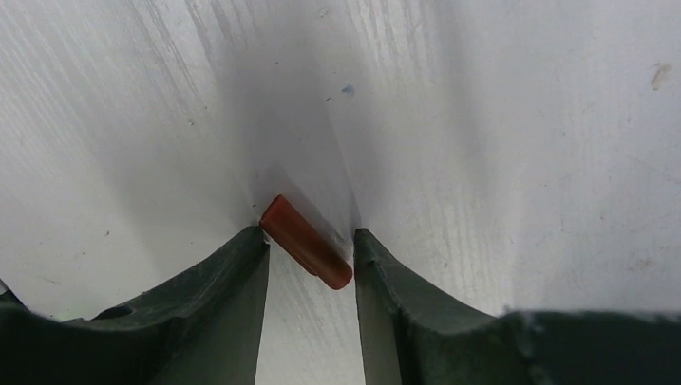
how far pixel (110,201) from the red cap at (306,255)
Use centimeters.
7.1
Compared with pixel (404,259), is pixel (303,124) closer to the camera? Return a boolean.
true
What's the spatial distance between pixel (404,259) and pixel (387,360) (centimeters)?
9.3
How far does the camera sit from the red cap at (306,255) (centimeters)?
14.7
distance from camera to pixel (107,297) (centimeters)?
15.9
